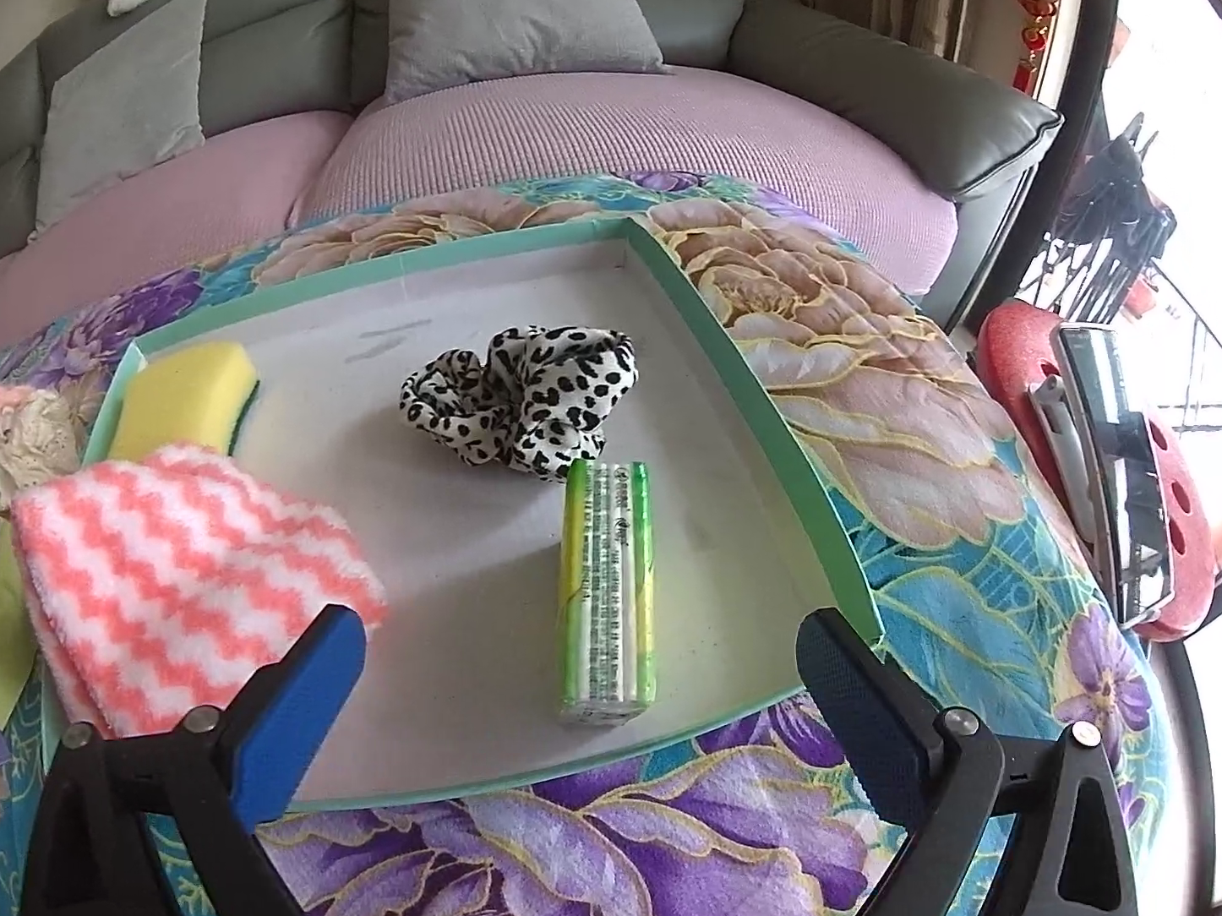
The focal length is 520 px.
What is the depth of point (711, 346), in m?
0.208
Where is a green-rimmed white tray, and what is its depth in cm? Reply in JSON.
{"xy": [744, 380], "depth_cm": 19.0}
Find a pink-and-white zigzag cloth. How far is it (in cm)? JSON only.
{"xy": [177, 580], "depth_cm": 12.2}
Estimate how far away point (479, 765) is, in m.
0.134
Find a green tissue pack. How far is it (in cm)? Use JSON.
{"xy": [610, 586], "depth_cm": 11.8}
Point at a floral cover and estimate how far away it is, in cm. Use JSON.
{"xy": [905, 436], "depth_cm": 18.6}
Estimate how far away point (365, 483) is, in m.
0.190
